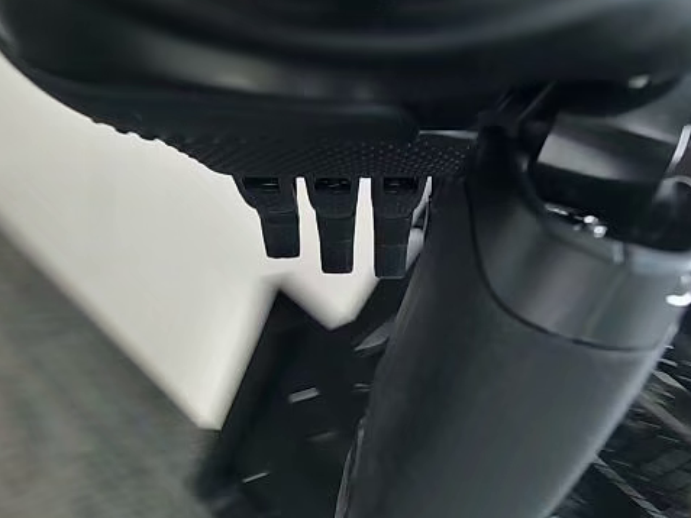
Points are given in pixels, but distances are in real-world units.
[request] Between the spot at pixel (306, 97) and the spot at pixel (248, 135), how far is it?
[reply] 0.5 inches.
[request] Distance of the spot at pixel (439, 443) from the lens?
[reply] 2.7 inches.
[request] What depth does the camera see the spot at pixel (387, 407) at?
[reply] 3.0 inches.
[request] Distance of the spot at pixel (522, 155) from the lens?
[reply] 2.2 inches.
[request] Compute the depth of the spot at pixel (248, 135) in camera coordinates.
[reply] 2.5 inches.
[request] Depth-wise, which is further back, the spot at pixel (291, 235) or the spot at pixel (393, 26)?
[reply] The spot at pixel (291, 235).
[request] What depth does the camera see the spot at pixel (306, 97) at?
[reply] 2.1 inches.
